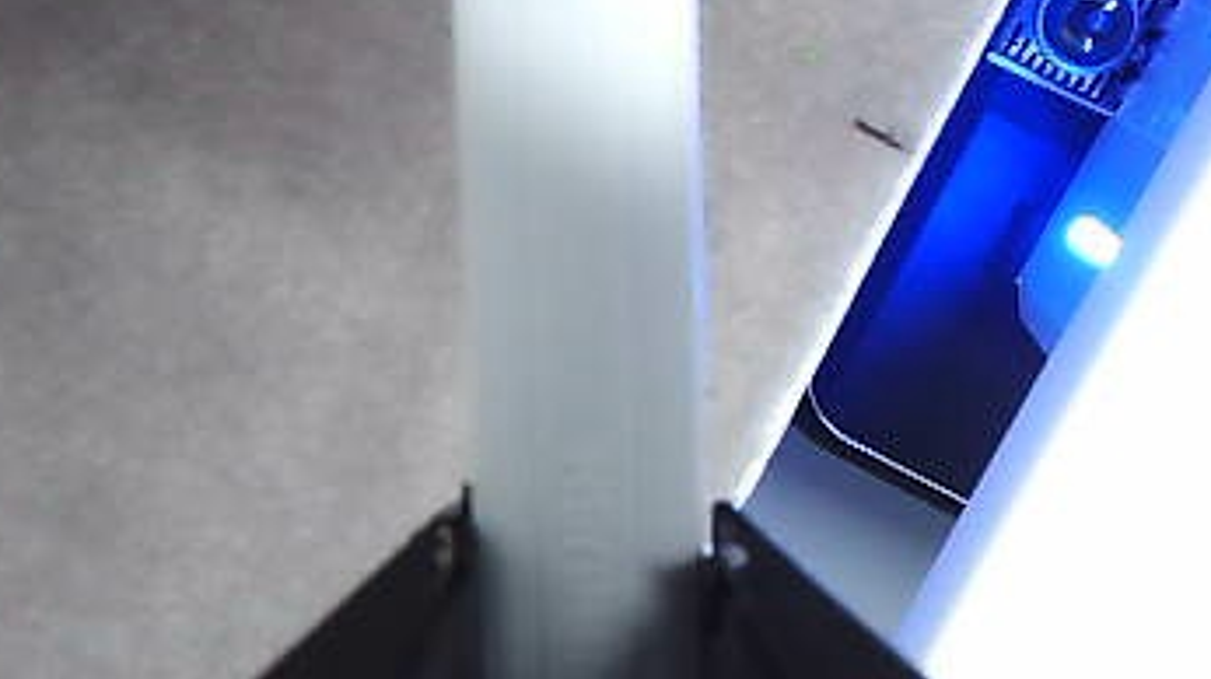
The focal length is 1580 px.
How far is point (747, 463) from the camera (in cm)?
25.7
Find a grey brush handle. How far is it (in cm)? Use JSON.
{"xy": [572, 92], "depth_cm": 10.9}
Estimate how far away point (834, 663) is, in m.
0.10
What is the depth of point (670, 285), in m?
0.11
